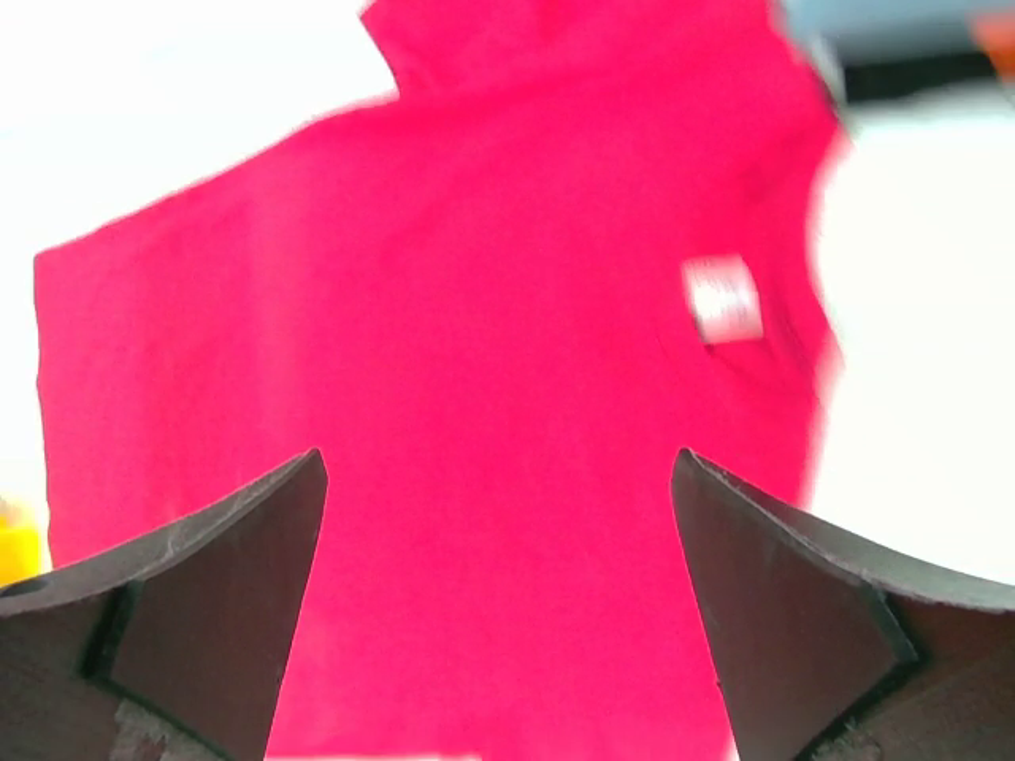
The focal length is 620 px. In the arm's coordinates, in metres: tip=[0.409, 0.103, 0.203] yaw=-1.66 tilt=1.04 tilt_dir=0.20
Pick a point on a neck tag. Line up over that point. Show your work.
Neck tag: pixel (723, 300)
Going straight down, the gripper lands at: (662, 456)
Offset right in the picture ≈ 0.033 m
Offset up in the picture ≈ 0.076 m
Picture right, in the arm's axes = (cos(yaw), sin(yaw)) = (cos(-1.66), sin(-1.66)) = (-0.089, -0.996)
Picture up, in the arm's axes = (-sin(yaw), cos(yaw)) = (0.996, -0.089)
Move = offset right * picture right + offset up * picture up = 0.033 * (-0.089, -0.996) + 0.076 * (0.996, -0.089) = (0.073, -0.040) m
Target = tip + move = (0.409, 0.103) + (0.073, -0.040) = (0.482, 0.063) m
Length of the move = sqrt(0.073^2 + (-0.040)^2) = 0.083 m
Already lined up (within 0.02 m)? 0.083 >= 0.02, so no
